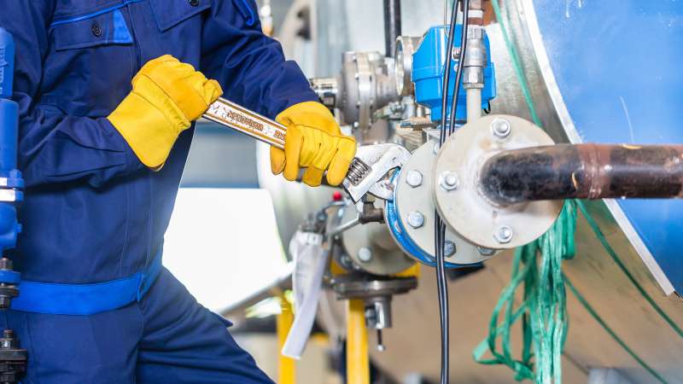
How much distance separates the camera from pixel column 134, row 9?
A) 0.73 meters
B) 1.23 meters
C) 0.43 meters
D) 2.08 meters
D
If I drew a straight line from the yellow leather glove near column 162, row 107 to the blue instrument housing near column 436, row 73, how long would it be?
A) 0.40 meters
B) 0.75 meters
A
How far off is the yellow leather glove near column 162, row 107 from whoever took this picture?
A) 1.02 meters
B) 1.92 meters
B
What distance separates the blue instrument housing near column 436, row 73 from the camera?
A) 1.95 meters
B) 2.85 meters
A
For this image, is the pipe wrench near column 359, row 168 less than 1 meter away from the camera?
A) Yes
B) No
B
